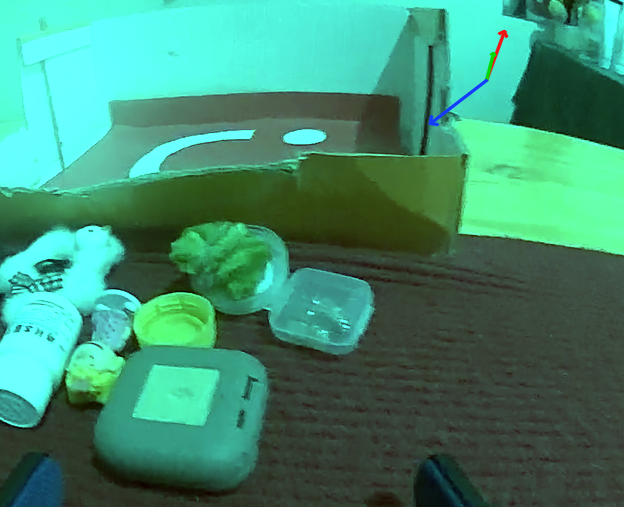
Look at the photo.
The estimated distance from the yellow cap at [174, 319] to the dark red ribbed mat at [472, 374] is 112 millimetres.
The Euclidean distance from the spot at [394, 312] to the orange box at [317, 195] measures 60 millimetres.
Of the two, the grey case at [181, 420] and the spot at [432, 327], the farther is the spot at [432, 327].
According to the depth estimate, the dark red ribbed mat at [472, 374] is 162 millimetres from the camera.
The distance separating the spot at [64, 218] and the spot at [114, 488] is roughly 156 millimetres.
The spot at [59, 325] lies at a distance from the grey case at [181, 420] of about 66 millimetres.
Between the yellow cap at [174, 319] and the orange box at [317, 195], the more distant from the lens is the orange box.
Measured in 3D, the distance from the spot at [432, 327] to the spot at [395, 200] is 58 millimetres.
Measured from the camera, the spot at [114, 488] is 119 millimetres away.
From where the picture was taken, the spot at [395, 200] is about 208 millimetres away.
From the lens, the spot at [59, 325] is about 153 millimetres away.
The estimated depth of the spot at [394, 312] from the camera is 190 millimetres.
